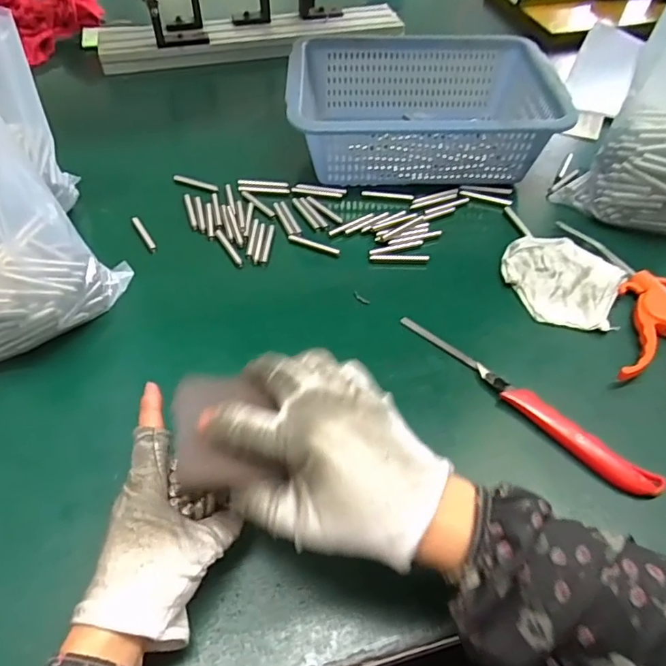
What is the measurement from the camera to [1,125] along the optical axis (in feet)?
1.193

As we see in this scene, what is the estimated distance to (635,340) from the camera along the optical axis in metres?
0.465

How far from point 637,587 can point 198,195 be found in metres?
0.540

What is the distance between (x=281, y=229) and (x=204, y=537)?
346mm

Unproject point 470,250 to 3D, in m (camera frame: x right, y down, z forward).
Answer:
(0.142, -0.084, 0.540)

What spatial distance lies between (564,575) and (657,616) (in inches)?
1.70

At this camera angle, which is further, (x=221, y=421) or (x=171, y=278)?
(x=171, y=278)

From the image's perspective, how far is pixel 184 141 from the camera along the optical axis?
708mm

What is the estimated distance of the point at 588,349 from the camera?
46.0 cm

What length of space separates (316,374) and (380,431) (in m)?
0.049

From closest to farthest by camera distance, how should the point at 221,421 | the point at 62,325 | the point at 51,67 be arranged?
the point at 221,421 < the point at 62,325 < the point at 51,67

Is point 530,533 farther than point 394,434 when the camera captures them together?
No

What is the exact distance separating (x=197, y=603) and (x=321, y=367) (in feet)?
0.546

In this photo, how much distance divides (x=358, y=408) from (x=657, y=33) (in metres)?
0.478

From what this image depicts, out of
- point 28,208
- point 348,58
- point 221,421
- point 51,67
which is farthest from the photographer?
point 51,67

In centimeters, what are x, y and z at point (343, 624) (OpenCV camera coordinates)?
(0.6, 17.6, 31.6)

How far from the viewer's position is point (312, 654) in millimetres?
305

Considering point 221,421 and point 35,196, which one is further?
point 35,196

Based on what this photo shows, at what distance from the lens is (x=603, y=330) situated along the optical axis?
0.468 m

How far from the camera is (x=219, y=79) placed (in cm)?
86.9

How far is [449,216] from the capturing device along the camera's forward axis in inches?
22.49

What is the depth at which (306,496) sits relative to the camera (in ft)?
0.895

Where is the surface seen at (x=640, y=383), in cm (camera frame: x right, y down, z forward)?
(25.3, 4.1, 43.2)
